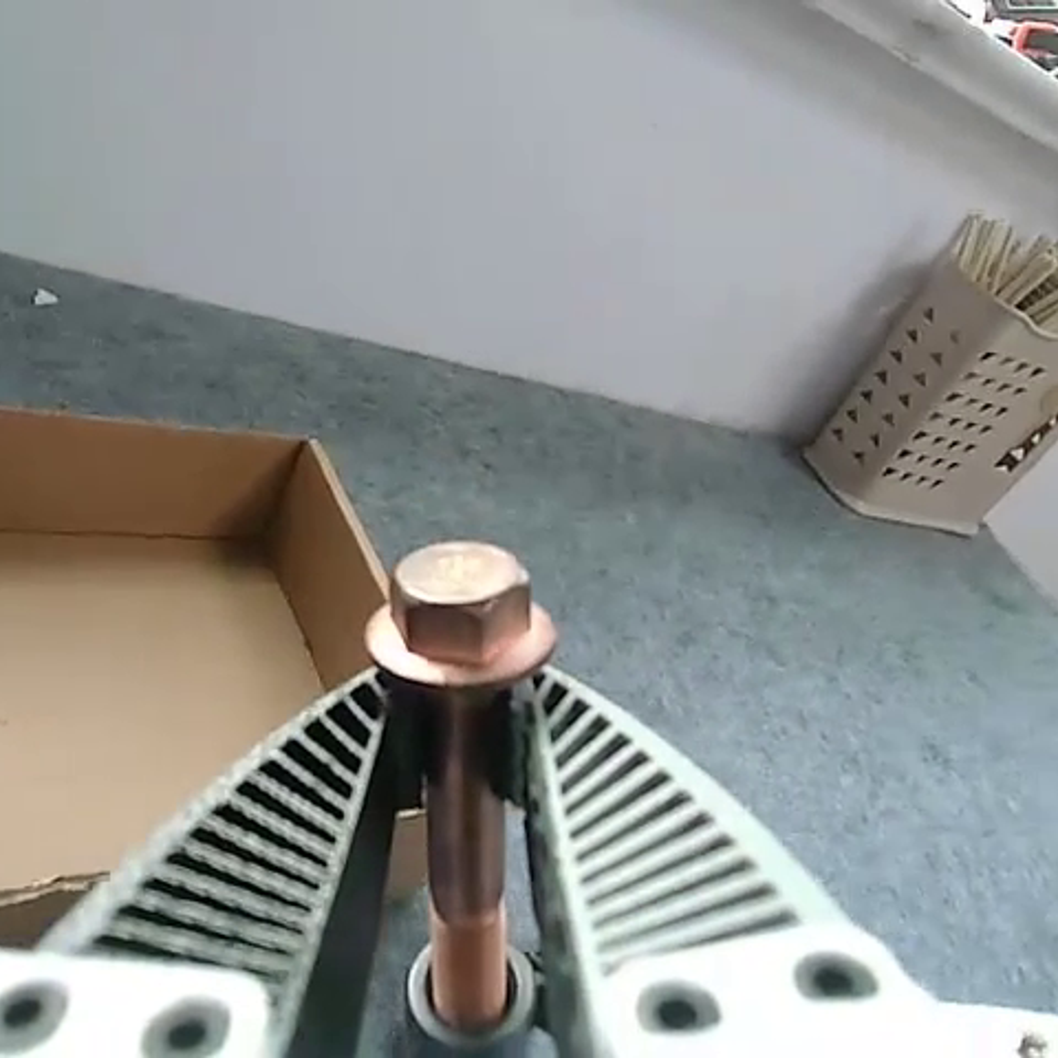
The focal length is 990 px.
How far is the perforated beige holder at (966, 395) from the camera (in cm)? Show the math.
Real size ≈ 15.3 cm
Opposite edges: (887, 520), (1028, 322)
Apparent size = √((1028 − 887)² + (520 − 322)²) = 243 px
Depth = focal length × real size ÷ apparent size = 990 × 15.3 ÷ 243 = 62.3 cm
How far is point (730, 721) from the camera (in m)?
0.428
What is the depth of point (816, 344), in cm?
64.6
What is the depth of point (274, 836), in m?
0.099
